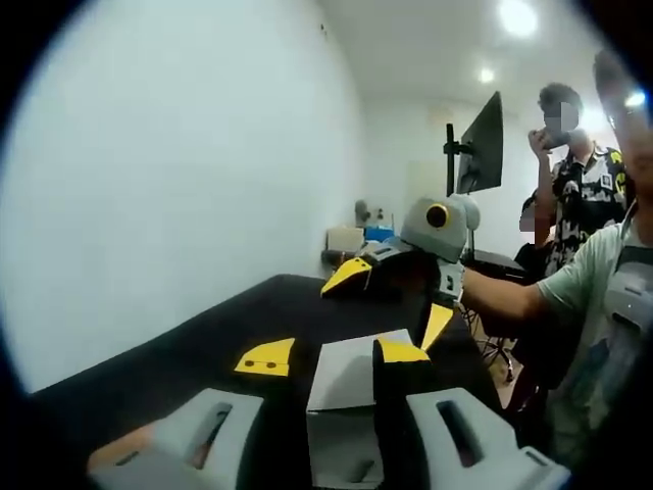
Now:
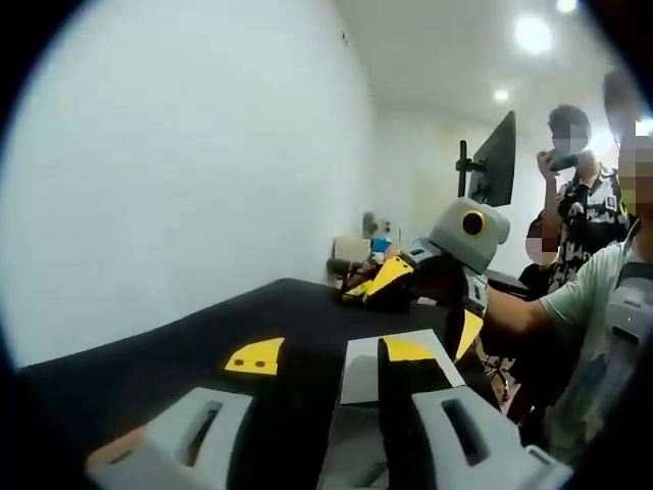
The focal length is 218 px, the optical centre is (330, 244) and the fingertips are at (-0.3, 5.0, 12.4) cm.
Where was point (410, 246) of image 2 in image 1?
[377, 246]
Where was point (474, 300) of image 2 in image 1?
[445, 292]
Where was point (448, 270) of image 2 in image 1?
[420, 263]
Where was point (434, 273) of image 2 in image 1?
[404, 267]
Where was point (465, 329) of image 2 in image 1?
[431, 322]
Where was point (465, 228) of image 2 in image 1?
[430, 222]
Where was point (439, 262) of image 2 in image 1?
[408, 257]
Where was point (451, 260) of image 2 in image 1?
[423, 254]
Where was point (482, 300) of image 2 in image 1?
[455, 291]
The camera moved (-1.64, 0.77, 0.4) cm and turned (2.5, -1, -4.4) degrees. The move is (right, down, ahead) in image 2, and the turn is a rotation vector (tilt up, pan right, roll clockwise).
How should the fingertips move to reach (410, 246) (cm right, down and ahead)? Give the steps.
Match in image 1: (377, 246)
Lens distortion: too large to triangulate
Depth ≈ 21.8 cm
Right of the camera ≈ 8.4 cm
Down from the camera ≈ 0.2 cm
Offset = (right, down, depth) − fingertips = (8.4, 0.2, 21.8) − (-0.3, 5.0, 12.4) = (8.7, -4.8, 9.4) cm
Is that point where the fingertips would close? no
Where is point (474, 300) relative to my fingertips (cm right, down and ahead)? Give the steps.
Match in image 1: (445, 292)
Lens distortion: too large to triangulate
Depth ≈ 16.4 cm
Right of the camera ≈ 13.3 cm
Down from the camera ≈ 5.1 cm
Offset = (right, down, depth) − fingertips = (13.3, 5.1, 16.4) − (-0.3, 5.0, 12.4) = (13.6, 0.1, 4.0) cm
Is that point where the fingertips would close? no
